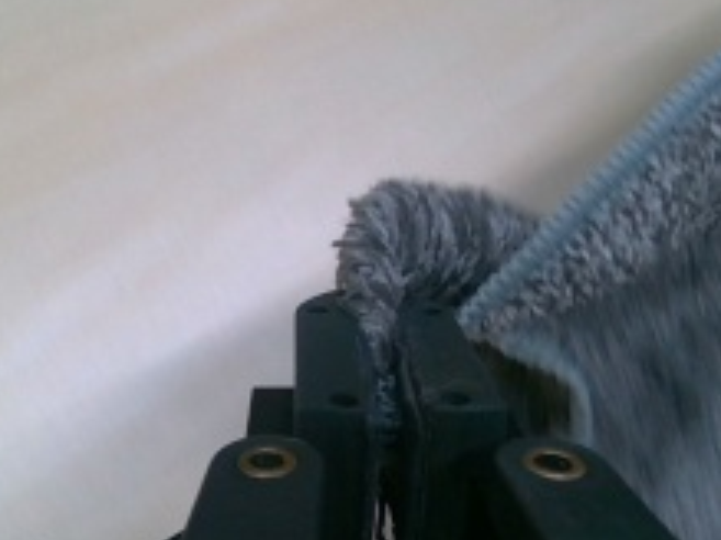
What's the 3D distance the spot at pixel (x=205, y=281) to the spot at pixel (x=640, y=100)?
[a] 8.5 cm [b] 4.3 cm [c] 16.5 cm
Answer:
c
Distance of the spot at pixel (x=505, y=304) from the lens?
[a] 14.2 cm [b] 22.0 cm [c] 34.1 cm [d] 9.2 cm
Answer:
a
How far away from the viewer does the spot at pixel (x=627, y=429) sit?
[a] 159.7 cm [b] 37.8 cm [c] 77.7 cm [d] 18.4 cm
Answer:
d
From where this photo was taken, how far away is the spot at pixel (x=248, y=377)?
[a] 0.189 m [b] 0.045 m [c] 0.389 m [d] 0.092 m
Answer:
a
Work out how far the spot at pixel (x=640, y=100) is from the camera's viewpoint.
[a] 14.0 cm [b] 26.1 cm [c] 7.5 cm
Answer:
b
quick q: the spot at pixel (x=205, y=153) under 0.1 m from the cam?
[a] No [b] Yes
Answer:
a
